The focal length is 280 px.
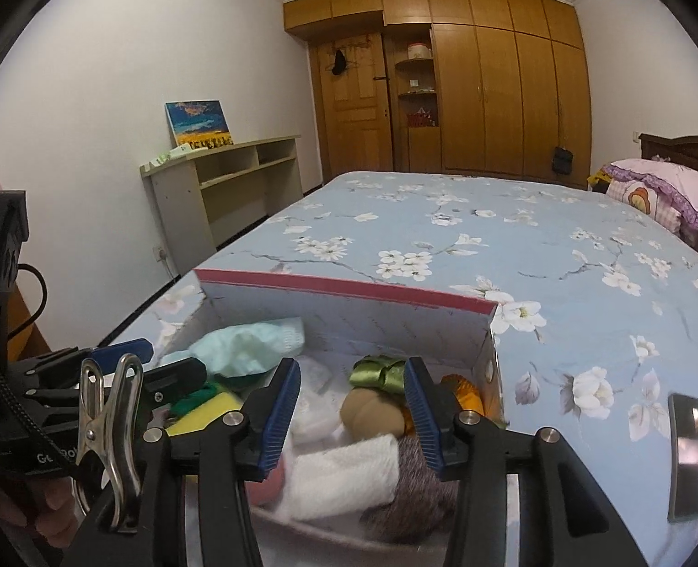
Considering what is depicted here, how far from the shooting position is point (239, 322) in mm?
289

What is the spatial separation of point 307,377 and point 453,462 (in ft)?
0.655

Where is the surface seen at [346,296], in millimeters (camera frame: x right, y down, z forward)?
(-2, 10, 219)

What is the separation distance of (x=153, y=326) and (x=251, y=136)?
2.132m

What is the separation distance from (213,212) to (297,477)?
1.848 meters

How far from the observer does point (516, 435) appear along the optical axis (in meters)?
0.068

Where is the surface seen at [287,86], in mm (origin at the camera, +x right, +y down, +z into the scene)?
(-636, -2037, 2346)

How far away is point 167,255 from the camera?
1.369 metres

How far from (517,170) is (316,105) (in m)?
2.387

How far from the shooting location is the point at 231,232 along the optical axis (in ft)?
6.249

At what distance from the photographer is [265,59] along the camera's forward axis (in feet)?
6.255

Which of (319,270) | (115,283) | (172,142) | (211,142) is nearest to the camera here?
(319,270)

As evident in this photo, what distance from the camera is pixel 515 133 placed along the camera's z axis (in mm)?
2043

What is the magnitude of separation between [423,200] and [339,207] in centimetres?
23.6

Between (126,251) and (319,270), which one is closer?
(319,270)

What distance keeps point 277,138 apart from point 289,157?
26.8 centimetres

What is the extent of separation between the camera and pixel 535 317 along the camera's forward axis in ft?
0.903

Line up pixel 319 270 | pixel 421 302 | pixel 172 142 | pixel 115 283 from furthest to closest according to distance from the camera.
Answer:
pixel 172 142, pixel 115 283, pixel 319 270, pixel 421 302

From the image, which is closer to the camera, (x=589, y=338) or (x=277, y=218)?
(x=589, y=338)

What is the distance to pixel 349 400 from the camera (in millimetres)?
186

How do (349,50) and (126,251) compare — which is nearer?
(126,251)

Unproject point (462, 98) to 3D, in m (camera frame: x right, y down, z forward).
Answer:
(1.040, -1.727, 2.048)

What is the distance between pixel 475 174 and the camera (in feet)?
7.859
